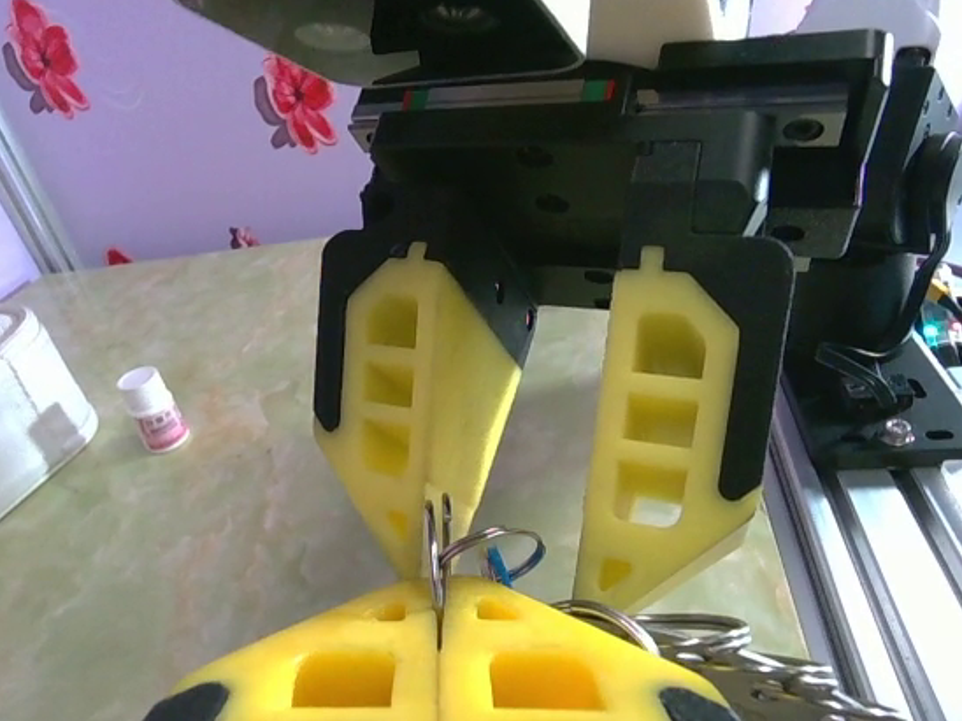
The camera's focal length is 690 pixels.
Q1. Estimate how far the small white bottle sits to the left or right of the gripper tips. Roughly is fine.
A1. left by 181 millimetres

Q2. gripper pushed 100 millimetres where it points... still short of the small white bottle?
A2. yes

